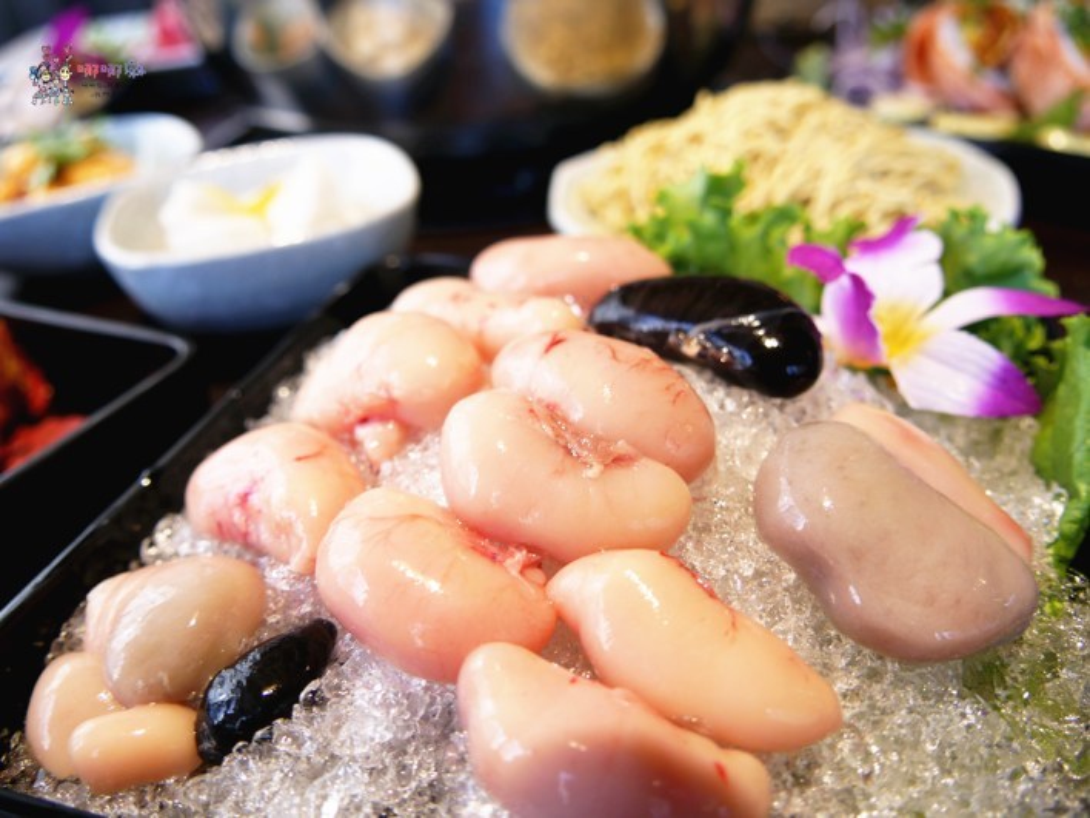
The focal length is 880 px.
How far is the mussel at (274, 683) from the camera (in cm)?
14.9
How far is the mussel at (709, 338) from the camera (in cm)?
20.9
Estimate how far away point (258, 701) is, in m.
0.141
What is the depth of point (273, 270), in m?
0.303
